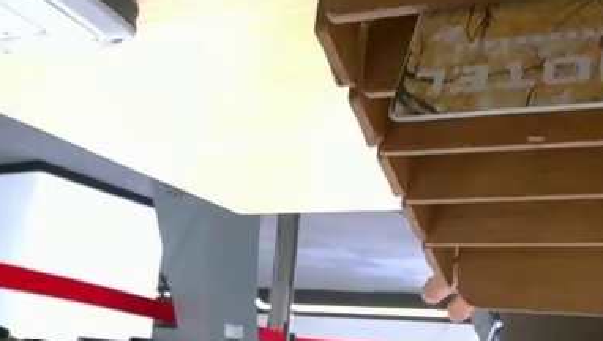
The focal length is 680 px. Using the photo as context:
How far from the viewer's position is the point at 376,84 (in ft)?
0.623

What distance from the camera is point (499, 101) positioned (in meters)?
0.135

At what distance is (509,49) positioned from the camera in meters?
0.144

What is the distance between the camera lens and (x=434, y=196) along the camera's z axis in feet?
0.717

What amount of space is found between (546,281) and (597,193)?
0.057 m

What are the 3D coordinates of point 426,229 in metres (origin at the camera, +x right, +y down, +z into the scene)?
(0.045, 0.021, 0.239)

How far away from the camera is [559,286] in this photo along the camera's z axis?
238 mm

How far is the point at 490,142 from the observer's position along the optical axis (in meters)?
0.190

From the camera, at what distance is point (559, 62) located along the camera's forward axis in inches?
5.35

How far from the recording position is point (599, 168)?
0.648ft

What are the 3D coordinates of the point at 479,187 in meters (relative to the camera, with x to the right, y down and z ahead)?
(0.056, 0.005, 0.213)

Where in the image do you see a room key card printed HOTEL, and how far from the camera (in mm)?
(537, 52), 140 mm
